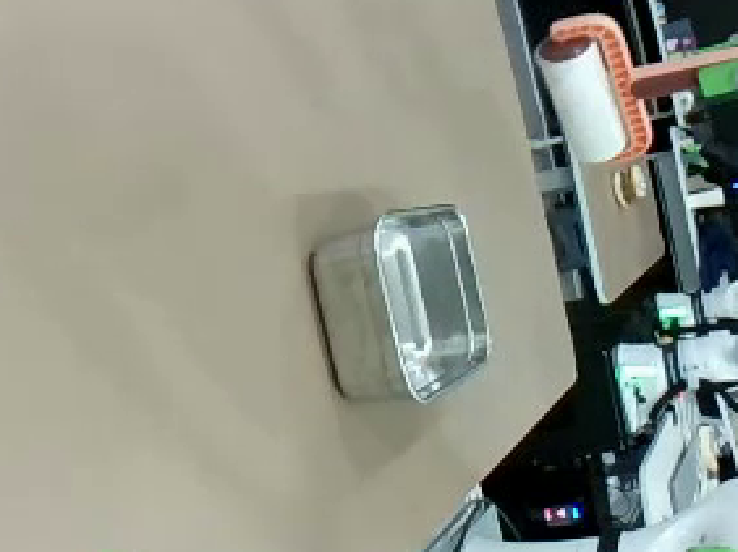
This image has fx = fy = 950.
Estimate the camera's range to the point at [584, 446]. Use millimeters. A rough figure will do. Digits only.
=> 2117
For the point at [524, 273] and the point at [215, 487], which is farther from the camera?
=> point at [524, 273]
From this vantage point, how far off is the point at [14, 406]? Use millimeters. A rough figure will do. Digits only.
=> 370
Where along the depth axis is the point at [679, 396], counting from the camera? Use millimeters. A rough figure will do. Digits only.
=> 2340
ok so the point at [35, 85] and the point at [427, 304], which one is further away from the camera in this shot
=> point at [427, 304]
